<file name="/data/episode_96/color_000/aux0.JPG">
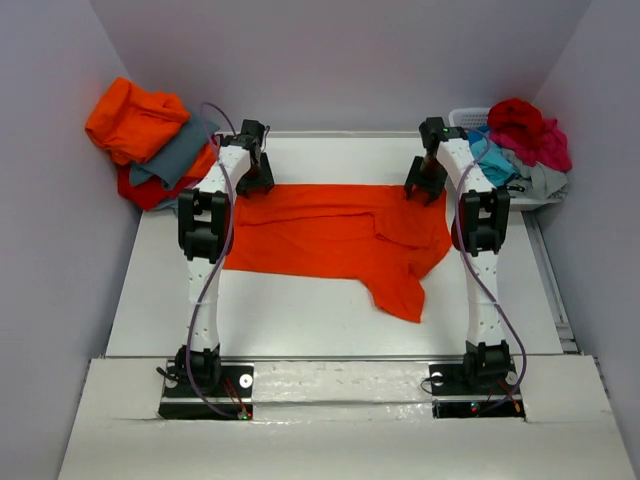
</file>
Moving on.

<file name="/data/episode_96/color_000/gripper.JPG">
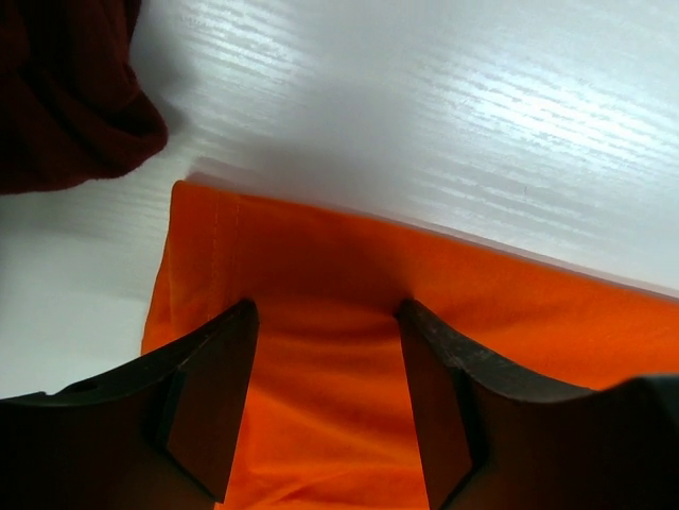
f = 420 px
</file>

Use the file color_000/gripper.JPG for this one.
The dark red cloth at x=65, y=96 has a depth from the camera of nine centimetres.
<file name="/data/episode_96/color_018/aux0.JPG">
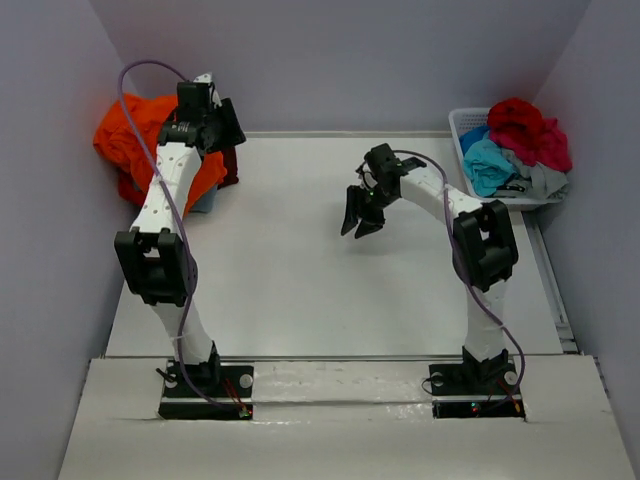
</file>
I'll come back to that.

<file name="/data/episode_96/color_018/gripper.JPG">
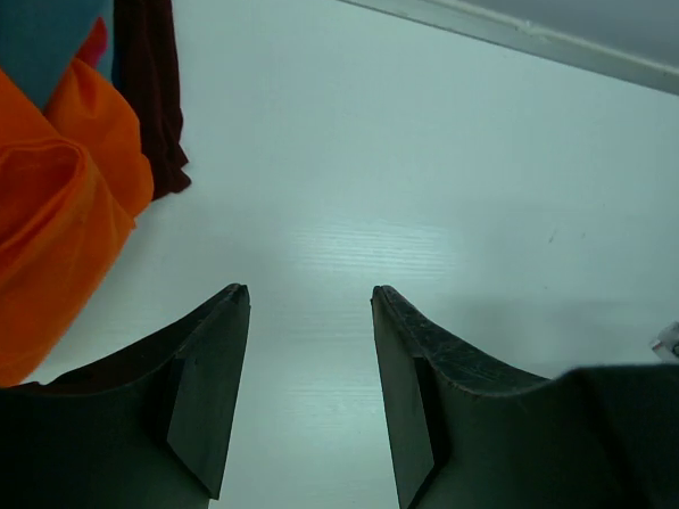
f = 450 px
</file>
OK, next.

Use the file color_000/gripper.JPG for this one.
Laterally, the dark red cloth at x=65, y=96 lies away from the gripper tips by five centimetres to the left.
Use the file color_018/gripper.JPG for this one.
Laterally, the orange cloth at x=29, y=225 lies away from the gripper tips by twelve centimetres to the left.
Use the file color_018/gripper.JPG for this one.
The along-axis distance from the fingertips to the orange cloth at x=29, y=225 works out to four centimetres.
